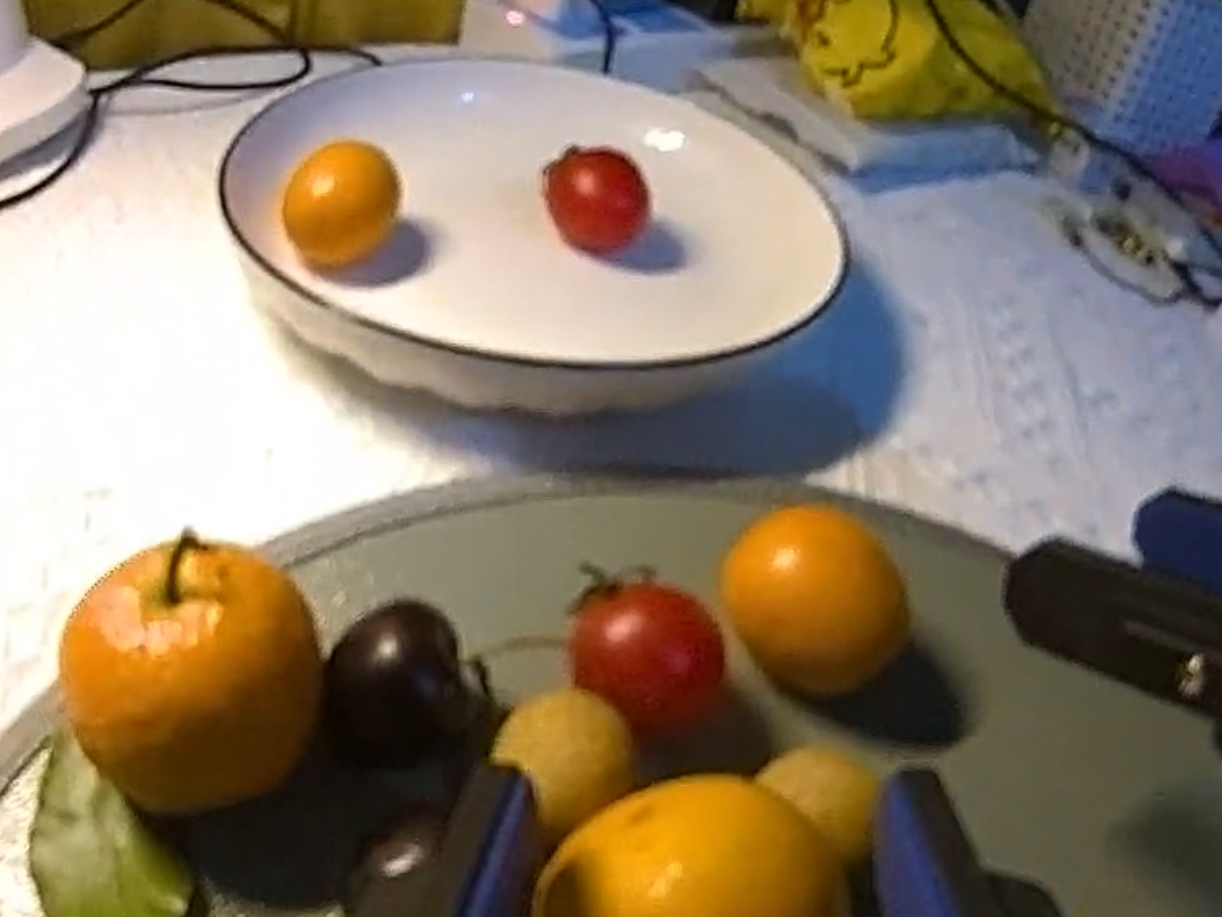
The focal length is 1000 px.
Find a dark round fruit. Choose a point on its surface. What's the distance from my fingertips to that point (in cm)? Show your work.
Where the fingertips would meet: pixel (699, 810), depth ≈ 13.1 cm
Dark round fruit: pixel (394, 677), depth ≈ 15.2 cm
Forward = object depth - fingertip depth = 15.2 - 13.1 = 2.1 cm
Right of the fingertips ≈ -4.8 cm
Down from the fingertips ≈ -1.5 cm
Total distance = sqrt(forward^2 + right^2 + down^2) = sqrt(2.1^2 + (-4.8)^2 + (-1.5)^2) = 5.4 cm
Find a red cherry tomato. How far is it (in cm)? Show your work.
Pixel: (642, 651)
Edge pixels: (584, 597), (716, 709)
Size in pixels = sqrt((716 - 584)^2 + (709 - 597)^2) = 173 px
Actual size ≈ 3.0 cm
Depth = focal length * actual size / size in pixels = 1000 * 3.0 / 173 = 17.3 cm
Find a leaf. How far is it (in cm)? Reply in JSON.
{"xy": [110, 863], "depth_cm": 13.4}
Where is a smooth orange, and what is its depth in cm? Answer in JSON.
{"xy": [690, 916], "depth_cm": 11.9}
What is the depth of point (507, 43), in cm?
36.8
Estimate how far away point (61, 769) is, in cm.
14.1
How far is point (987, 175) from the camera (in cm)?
42.1
